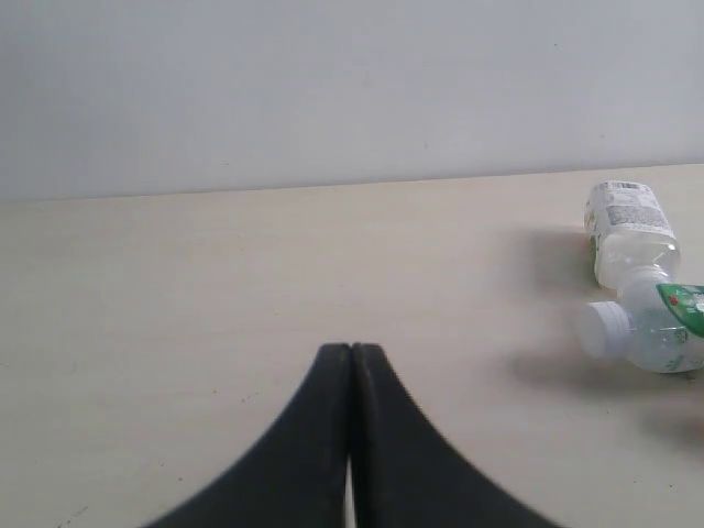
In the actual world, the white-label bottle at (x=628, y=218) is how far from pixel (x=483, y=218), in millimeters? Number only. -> 164
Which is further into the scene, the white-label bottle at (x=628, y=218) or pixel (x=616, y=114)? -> pixel (x=616, y=114)
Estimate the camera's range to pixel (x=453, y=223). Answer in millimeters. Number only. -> 608
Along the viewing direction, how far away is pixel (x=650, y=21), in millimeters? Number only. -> 670
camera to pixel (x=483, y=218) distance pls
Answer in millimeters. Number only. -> 619
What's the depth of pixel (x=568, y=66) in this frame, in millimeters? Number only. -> 683
